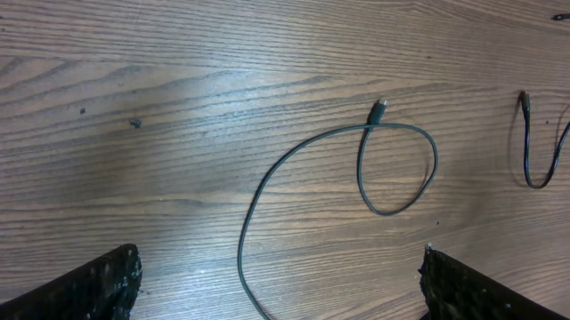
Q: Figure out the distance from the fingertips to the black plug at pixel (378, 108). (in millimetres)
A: About 279 millimetres
